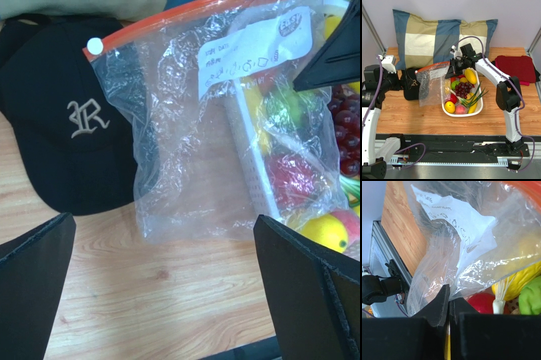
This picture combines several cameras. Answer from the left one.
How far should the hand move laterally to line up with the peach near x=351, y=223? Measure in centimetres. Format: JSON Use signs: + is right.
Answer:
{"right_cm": 21.1}
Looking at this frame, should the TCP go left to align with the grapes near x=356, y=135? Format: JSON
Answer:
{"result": false}
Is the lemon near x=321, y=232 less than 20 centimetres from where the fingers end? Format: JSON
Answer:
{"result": false}
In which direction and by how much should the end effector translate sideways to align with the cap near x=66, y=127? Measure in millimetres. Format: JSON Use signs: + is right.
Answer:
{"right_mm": -109}
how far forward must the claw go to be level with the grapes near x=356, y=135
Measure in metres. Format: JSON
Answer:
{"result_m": 0.211}
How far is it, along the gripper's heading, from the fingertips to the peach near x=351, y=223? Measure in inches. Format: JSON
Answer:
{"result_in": 4.7}
